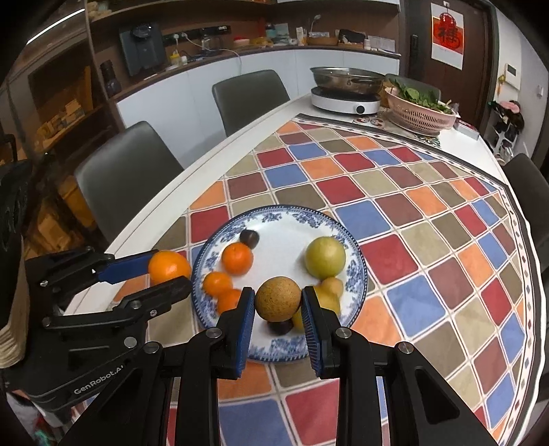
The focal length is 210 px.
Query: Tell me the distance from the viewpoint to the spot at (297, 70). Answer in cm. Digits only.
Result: 145.0
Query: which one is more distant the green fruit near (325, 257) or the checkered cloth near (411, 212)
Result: checkered cloth
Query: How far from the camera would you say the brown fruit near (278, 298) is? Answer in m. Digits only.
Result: 0.110
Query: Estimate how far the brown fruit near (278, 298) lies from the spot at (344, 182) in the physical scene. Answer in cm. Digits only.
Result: 31.5
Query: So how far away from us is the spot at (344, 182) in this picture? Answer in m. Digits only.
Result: 0.368
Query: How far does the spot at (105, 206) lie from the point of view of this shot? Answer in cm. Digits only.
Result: 57.5
